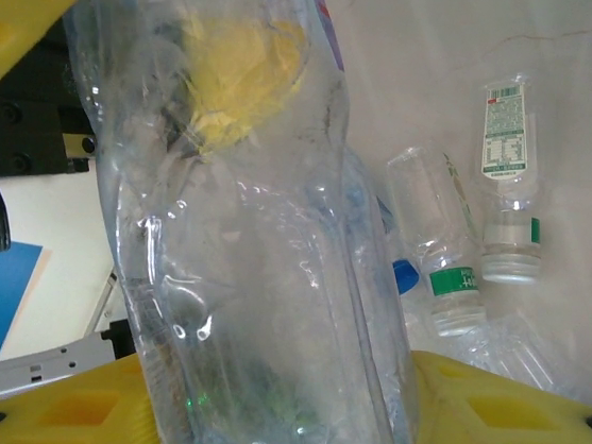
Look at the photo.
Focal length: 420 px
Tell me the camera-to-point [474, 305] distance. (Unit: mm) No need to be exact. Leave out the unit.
325
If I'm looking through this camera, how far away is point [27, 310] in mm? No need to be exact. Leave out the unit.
645
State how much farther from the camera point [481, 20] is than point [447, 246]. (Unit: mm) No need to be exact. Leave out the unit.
86
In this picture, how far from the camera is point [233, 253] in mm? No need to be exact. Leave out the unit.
79
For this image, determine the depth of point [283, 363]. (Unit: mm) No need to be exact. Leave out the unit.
76
